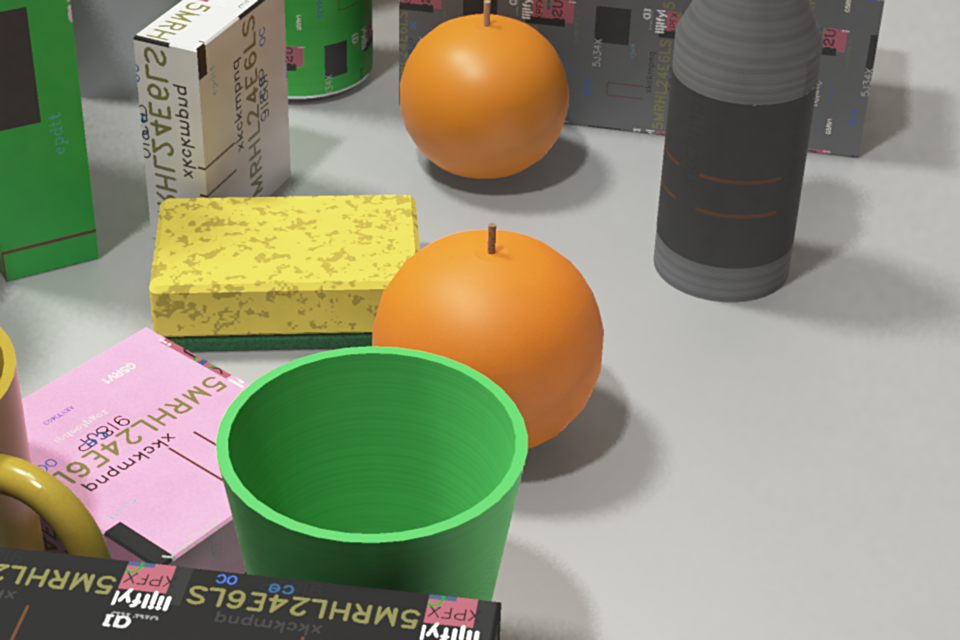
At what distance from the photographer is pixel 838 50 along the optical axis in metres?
0.729

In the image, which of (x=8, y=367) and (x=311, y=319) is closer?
(x=8, y=367)

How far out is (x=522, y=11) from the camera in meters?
0.746

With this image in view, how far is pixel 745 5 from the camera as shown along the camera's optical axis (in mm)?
607

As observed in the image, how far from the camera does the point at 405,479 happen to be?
508 millimetres

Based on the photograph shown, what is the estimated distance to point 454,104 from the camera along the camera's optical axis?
2.277 feet

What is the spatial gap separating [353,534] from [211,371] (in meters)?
0.153

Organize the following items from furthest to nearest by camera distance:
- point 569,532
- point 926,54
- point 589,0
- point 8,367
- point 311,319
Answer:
point 926,54
point 589,0
point 311,319
point 569,532
point 8,367

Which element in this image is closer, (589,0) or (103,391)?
(103,391)

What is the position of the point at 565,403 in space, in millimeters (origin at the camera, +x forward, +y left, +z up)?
(561, -27, -26)

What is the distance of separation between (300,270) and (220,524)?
137 millimetres

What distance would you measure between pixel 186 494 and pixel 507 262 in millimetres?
121

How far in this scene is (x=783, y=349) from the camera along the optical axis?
25.27 inches

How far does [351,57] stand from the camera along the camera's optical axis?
778mm

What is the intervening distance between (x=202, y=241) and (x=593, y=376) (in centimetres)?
15.7

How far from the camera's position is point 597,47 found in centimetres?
74.9

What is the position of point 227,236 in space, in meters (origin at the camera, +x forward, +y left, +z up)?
(0.642, 0.090, 0.030)

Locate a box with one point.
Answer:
(214, 101)
